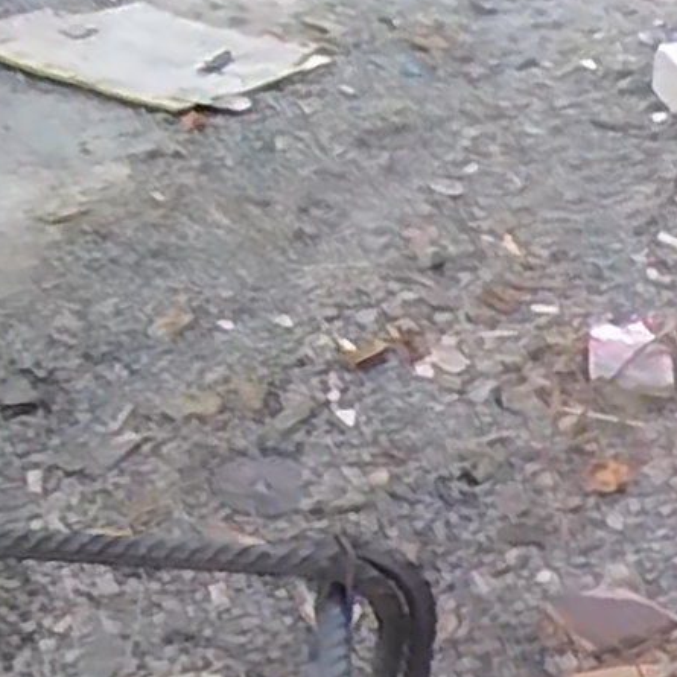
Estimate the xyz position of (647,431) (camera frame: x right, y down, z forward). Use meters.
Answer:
(0.256, 0.077, 0.922)

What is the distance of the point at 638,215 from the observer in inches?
53.53

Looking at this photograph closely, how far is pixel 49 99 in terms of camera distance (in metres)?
1.43

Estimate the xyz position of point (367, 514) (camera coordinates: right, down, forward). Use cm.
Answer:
(2.1, 12.7, 81.1)

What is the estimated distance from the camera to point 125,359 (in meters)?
0.97

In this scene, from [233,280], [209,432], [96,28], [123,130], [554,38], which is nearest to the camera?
[209,432]

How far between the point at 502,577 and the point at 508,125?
0.97 meters

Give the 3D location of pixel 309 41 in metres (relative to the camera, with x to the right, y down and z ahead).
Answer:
(-0.045, -0.473, 1.808)

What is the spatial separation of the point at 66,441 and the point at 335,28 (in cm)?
117.3

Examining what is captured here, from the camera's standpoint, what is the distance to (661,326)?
1.10 metres

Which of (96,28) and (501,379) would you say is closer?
(501,379)

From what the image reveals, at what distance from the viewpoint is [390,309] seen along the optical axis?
1.09 metres

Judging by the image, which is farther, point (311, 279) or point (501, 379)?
point (311, 279)

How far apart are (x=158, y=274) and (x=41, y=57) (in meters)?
0.55

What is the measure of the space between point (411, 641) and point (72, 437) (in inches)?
21.50

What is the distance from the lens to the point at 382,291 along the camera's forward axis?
111.7 cm

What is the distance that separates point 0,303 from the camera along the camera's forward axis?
1.03m

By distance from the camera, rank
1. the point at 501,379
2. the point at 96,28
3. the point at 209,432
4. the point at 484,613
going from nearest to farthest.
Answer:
the point at 484,613 < the point at 209,432 < the point at 501,379 < the point at 96,28

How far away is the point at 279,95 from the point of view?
1575 millimetres

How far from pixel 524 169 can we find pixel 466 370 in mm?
533

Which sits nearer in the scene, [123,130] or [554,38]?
[123,130]

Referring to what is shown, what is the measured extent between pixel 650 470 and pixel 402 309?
313mm

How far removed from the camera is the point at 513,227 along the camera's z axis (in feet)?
4.25
